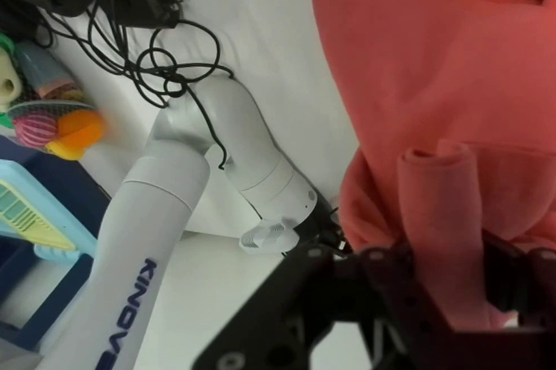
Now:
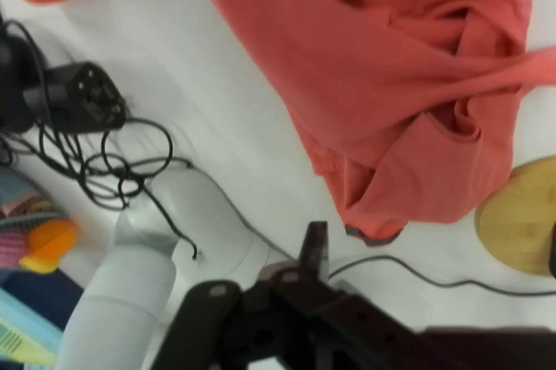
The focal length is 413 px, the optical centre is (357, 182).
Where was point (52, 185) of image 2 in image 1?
[86, 76]
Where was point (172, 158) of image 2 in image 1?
[217, 66]
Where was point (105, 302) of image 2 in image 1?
[149, 187]
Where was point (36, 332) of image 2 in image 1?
[53, 216]
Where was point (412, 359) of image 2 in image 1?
on the gripper
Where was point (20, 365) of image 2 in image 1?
[30, 244]
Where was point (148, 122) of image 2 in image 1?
[199, 27]
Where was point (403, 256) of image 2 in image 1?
hidden
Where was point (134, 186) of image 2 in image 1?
[178, 87]
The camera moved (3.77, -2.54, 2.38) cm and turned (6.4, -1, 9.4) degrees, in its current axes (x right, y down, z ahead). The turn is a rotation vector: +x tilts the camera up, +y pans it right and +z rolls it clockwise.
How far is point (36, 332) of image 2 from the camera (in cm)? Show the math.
In image 1: (53, 216)
Lens distortion: small
Corrected for the turn = (53, 216) rotated by (-6.4, 1, -9.4) degrees = (71, 312)
Shift in x = 71 - 36 = 35 px
Pixels from centre = 71 - 357 = -286 px
Depth = (focal length * move right - pixels from centre * move ahead) / shift = (413 * 3.77 - (-286) * 2.38) / 35 = (1557.01 - (-680.68)) / 35 = 2237.69 / 35 = 63.9 cm
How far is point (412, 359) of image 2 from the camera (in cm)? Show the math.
In image 1: it moves with the camera, so can't triangulate
Estimated depth: about 7.7 cm
